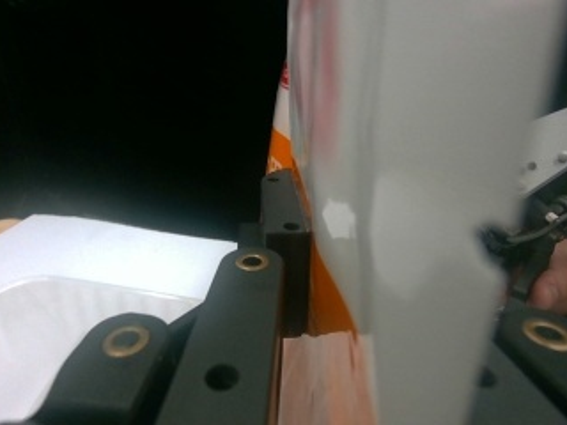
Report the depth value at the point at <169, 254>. I'd say 42.0 cm.
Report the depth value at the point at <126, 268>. I'd say 39.3 cm.
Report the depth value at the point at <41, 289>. I'd say 22.6 cm.
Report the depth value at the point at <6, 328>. I'd say 21.7 cm.
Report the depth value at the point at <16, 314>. I'd say 22.1 cm.
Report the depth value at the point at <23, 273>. I'd say 37.4 cm.
